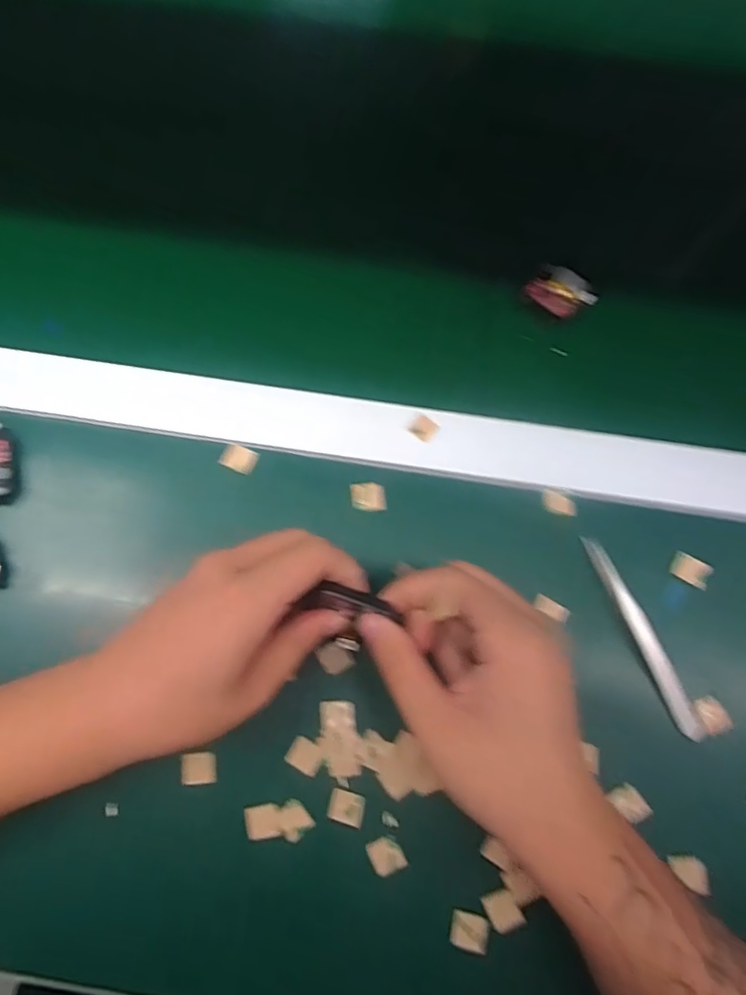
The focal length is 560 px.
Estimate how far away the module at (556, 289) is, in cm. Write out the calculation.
Edge pixels: (540, 270), (590, 306)
True size across the line of sight ~ 4.1 cm
Size in the image = sqrt((590 - 540)**2 + (306 - 270)**2) = 62 px
Depth = focal length * true size / size in the image = 560 * 4.1 / 62 = 37.0 cm
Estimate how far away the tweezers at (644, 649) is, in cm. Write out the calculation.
Edge pixels: (591, 539), (698, 742)
True size across the line of sight ~ 13.0 cm
Size in the image = sqrt((698 - 591)**2 + (742 - 539)**2) = 229 px
Depth = focal length * true size / size in the image = 560 * 13.0 / 229 = 31.8 cm
